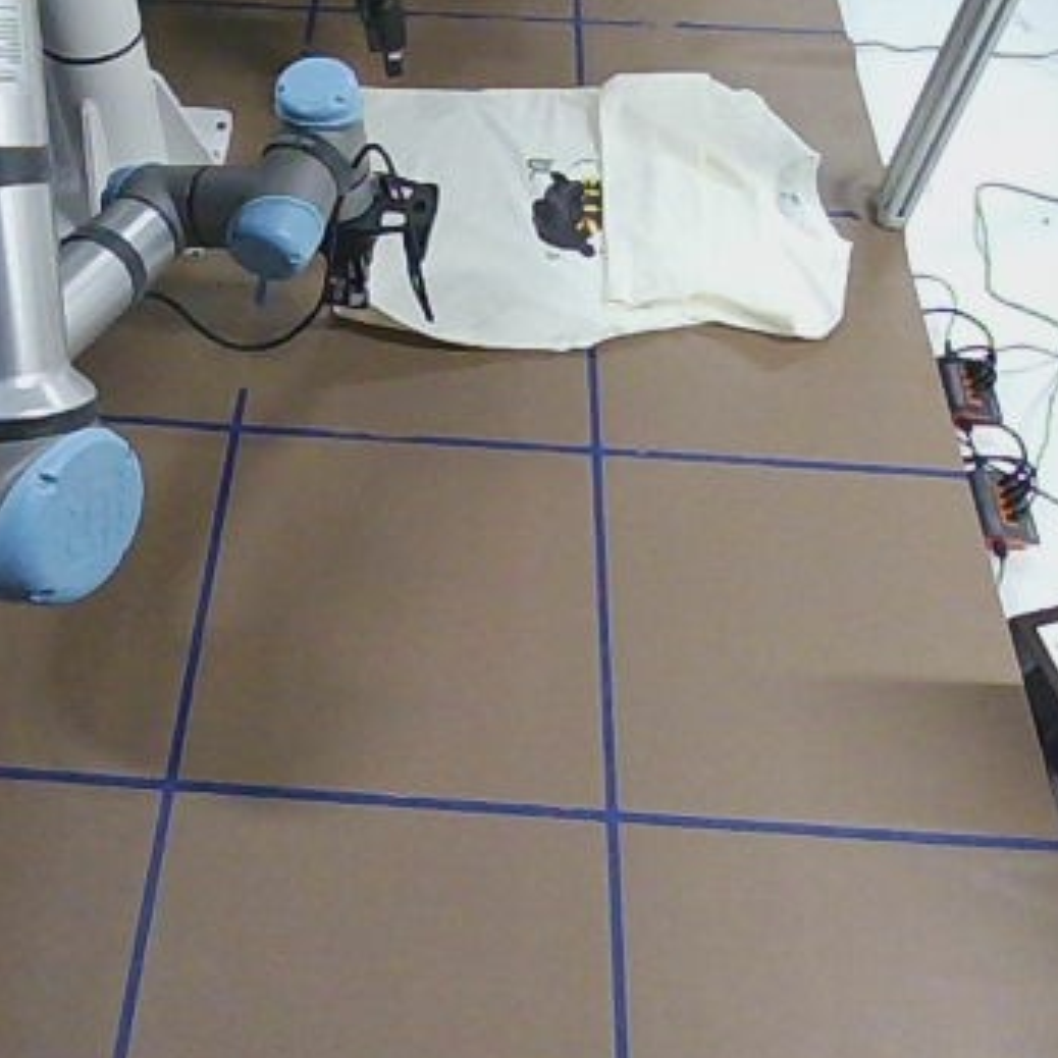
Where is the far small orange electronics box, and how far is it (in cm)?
(967, 380), 138.1 cm
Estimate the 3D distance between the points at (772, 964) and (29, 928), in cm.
62.1
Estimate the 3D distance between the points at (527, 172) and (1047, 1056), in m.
1.097
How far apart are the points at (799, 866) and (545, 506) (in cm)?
42.0
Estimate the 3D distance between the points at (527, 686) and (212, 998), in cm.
38.9
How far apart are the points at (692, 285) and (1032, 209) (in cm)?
63.4
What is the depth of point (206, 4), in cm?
170.9
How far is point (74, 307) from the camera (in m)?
0.909
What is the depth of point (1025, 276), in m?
1.537
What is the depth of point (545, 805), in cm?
101.3
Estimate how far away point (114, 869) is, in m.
0.980
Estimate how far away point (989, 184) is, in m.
1.641
